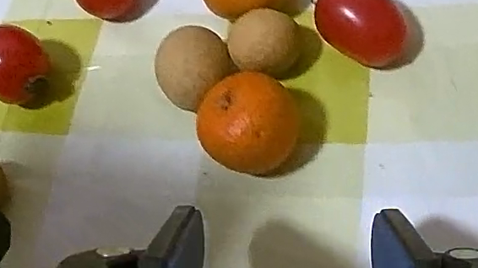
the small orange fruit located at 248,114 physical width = 3 cm
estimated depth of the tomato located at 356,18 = 21 cm
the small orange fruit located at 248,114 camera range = 19 cm
